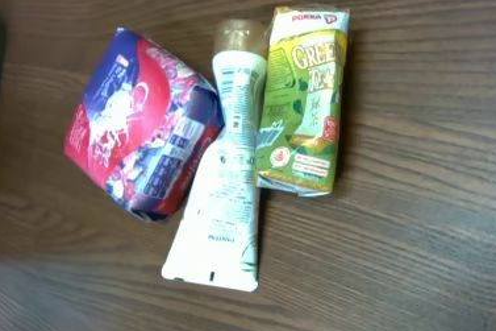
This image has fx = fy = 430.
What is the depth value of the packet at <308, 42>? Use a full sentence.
The packet at <308, 42> lies at roughly 29.4 centimeters from the camera.
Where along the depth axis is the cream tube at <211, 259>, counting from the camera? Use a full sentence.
The distance between the lens and the cream tube at <211, 259> is 34.1 centimeters.
